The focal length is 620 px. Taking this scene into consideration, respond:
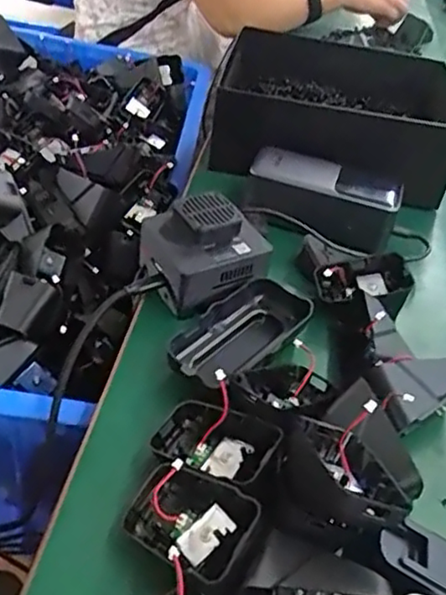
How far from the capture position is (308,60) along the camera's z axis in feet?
2.382

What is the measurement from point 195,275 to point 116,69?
0.529 meters

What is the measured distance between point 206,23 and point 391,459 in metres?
0.827

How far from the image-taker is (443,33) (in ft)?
4.027

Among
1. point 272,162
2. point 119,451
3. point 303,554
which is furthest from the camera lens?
point 272,162

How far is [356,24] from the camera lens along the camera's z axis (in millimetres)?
1064

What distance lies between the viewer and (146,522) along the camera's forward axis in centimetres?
33.2

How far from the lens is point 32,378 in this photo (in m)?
0.480

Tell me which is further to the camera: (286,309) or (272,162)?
(272,162)

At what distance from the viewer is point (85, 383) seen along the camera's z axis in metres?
0.508

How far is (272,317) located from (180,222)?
0.097m

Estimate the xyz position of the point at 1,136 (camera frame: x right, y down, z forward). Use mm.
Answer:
(-212, -154, 593)

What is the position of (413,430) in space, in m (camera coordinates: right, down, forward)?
(0.122, 0.085, 0.399)

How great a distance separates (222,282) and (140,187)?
18.8 centimetres

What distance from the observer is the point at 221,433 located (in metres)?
0.365

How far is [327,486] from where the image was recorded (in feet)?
0.952

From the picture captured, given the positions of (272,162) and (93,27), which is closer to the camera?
(272,162)

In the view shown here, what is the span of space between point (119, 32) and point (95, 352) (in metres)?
0.659

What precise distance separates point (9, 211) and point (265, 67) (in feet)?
1.141

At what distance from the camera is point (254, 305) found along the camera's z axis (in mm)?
464

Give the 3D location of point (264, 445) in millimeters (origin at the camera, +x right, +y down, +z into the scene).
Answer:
(23, 81, 346)

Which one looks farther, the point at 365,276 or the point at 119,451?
the point at 365,276

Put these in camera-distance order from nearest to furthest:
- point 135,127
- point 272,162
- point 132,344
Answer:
point 132,344, point 272,162, point 135,127
